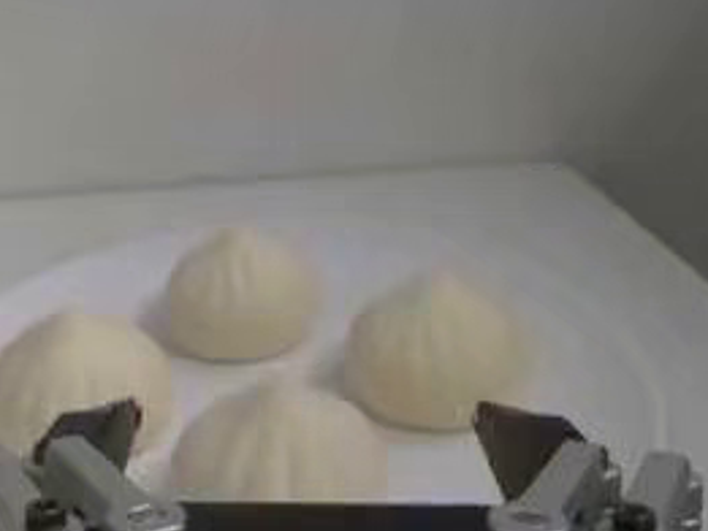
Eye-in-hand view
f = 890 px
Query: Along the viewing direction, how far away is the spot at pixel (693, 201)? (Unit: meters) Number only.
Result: 0.754
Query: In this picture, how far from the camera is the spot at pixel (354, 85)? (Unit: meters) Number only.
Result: 0.648
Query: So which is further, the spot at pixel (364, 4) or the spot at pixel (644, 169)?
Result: spot at pixel (644, 169)
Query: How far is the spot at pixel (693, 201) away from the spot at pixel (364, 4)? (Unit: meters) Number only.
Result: 0.327
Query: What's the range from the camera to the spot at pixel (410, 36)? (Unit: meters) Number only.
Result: 0.640
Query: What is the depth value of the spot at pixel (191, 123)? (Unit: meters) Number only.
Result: 0.636
